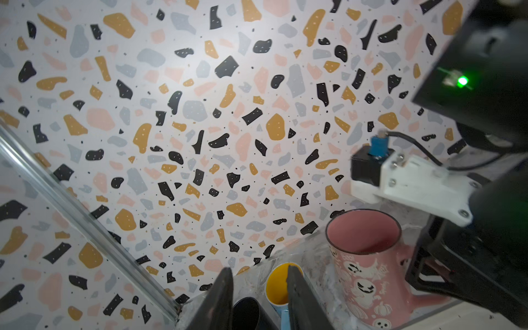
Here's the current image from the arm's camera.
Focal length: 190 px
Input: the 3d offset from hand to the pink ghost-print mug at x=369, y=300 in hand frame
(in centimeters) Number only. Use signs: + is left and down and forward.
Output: [-13.5, 14.3, 7.4]
